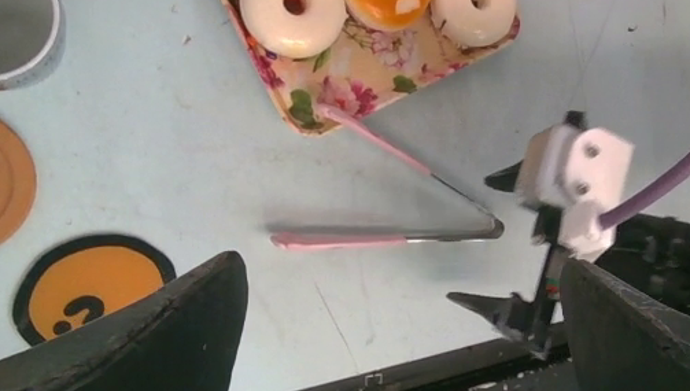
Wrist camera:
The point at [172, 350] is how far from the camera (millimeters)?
107 mm
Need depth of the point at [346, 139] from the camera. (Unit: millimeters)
433 mm
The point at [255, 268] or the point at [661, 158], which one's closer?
the point at [255, 268]
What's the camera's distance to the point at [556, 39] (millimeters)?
493 mm
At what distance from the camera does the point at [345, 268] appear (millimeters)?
433 mm
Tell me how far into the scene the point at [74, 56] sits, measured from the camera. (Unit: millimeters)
378 mm
